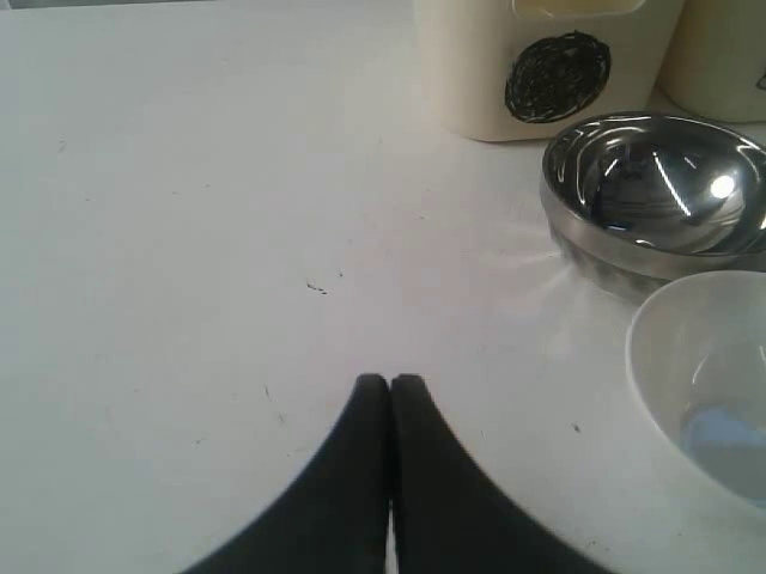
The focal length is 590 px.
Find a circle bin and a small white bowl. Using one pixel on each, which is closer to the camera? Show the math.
Circle bin: at (539, 72), depth ≈ 37.6 cm
Small white bowl: at (706, 396), depth ≈ 26.1 cm
Compare the depths: 26.1 < 37.6
Closer: small white bowl
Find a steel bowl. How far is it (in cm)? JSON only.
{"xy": [652, 193], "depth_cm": 32.1}
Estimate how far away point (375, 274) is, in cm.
32.4
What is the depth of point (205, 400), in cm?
26.5
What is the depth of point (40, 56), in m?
0.567
